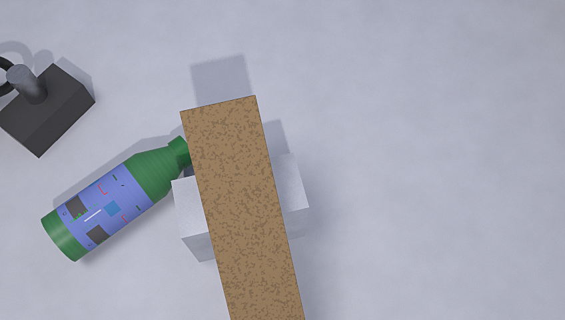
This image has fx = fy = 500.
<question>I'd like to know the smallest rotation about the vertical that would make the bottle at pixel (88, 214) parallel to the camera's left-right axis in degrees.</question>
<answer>40°</answer>
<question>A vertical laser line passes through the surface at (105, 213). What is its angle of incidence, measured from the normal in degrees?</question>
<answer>36°</answer>
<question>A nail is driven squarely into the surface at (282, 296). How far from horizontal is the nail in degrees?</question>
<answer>58°</answer>
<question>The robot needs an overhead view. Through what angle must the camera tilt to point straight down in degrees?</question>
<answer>23°</answer>
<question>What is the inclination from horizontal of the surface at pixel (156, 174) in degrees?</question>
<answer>39°</answer>
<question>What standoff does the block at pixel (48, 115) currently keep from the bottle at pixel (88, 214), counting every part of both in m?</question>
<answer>0.073 meters</answer>
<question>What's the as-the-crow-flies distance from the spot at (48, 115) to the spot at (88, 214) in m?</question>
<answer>0.118 meters</answer>
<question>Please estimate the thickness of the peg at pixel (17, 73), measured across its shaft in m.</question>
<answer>0.021 meters</answer>
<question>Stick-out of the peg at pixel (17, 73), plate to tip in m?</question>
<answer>0.038 meters</answer>
